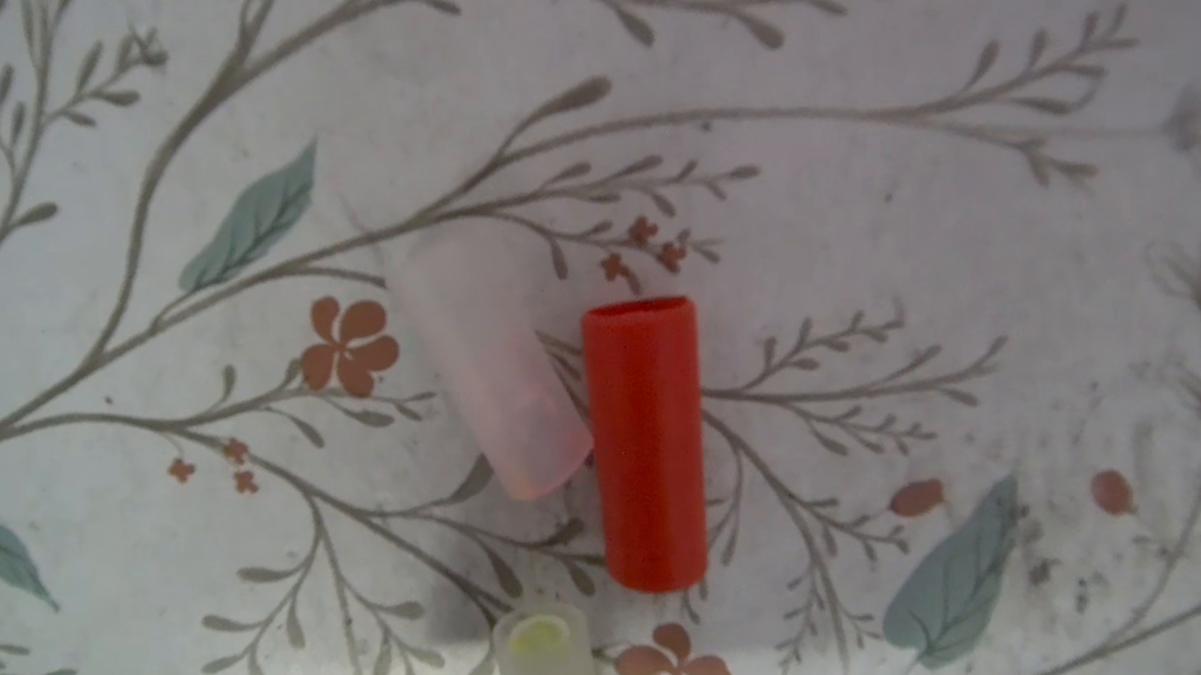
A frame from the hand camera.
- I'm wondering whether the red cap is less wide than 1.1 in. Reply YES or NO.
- YES
